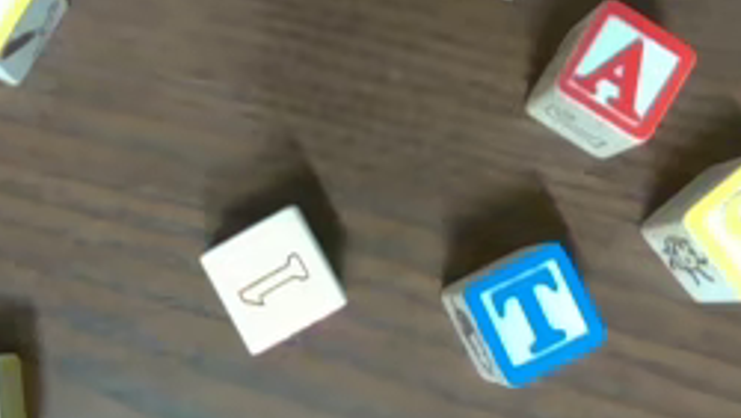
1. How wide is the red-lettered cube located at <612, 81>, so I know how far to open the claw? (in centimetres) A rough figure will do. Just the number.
3
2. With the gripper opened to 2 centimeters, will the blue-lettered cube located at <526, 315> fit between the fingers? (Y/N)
N
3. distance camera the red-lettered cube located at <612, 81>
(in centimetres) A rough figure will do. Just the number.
26
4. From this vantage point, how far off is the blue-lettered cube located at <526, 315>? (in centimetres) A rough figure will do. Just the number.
26
